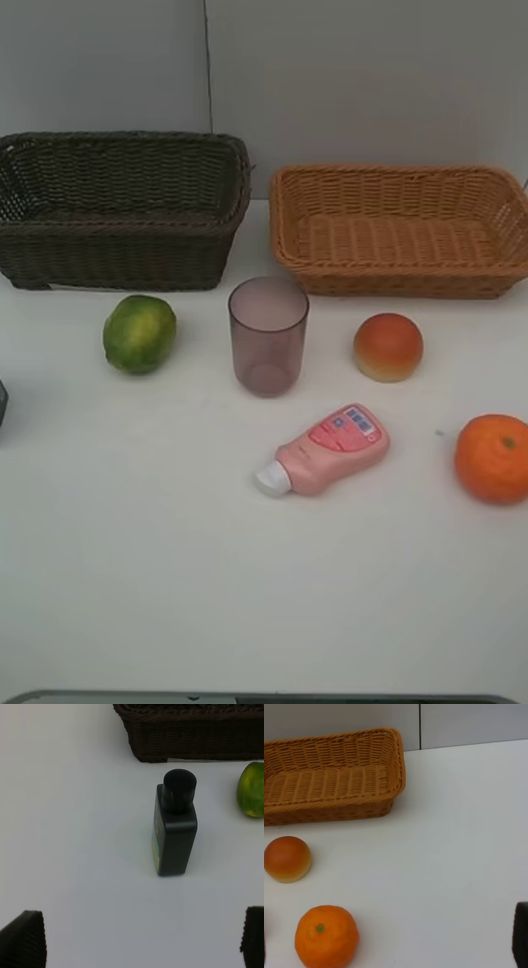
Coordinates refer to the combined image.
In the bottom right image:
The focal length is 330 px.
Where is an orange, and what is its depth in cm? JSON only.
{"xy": [326, 936], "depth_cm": 35.7}
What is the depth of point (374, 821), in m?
0.55
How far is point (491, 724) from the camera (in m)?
0.63
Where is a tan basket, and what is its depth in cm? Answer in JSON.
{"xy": [313, 776], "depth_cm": 63.7}
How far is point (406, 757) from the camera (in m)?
0.66
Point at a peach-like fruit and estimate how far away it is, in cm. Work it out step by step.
Position in the image: (287, 858)
Edge pixels: (270, 876), (305, 842)
Apparent span = sqrt((305 - 270)^2 + (876 - 842)^2) = 49 px
Physical span ≈ 6.6 cm
Distance = focal length * physical span / apparent span = 330 * 6.6 / 49 = 44.4 cm
